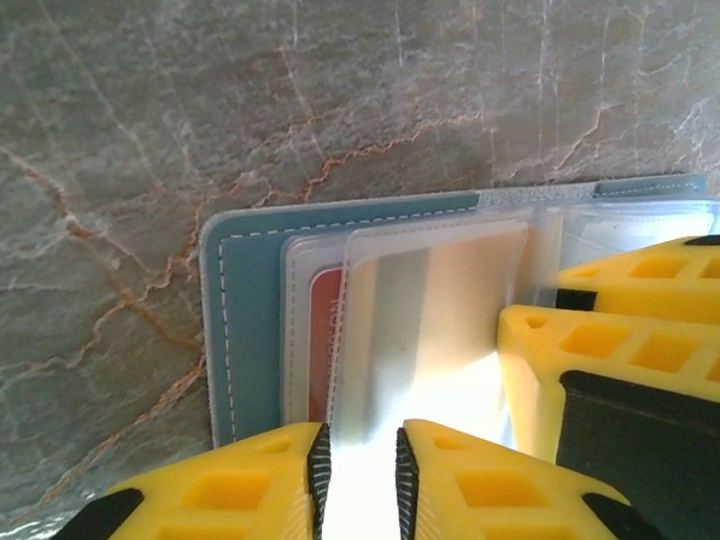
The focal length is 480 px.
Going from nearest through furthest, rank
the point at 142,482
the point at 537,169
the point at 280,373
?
the point at 142,482
the point at 280,373
the point at 537,169

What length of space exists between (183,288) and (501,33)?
0.077 m

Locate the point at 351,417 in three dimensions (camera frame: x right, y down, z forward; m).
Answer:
(-0.002, 0.031, 0.099)

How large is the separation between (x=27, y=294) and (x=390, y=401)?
71 mm

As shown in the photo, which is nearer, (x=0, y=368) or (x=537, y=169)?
(x=0, y=368)

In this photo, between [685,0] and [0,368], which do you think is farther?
[685,0]

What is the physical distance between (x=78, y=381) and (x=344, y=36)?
6.9 centimetres

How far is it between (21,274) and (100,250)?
0.034 feet

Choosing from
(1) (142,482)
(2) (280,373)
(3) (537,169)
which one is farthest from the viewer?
(3) (537,169)

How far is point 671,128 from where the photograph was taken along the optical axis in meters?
0.138

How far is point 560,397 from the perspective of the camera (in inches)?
3.10

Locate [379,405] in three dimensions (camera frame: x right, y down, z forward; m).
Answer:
(0.004, 0.029, 0.103)

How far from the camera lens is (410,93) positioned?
8.6 cm

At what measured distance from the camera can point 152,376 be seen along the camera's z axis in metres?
0.080

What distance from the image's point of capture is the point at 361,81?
0.080 m

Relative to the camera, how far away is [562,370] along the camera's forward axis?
8.2 cm

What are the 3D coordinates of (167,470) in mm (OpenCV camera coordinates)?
(-28, 30, 69)

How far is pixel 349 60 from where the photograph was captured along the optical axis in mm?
78

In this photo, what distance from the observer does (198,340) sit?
0.082 meters

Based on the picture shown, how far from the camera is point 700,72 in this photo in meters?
0.135

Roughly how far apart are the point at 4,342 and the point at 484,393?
102 millimetres

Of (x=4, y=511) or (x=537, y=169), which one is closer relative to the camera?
(x=4, y=511)
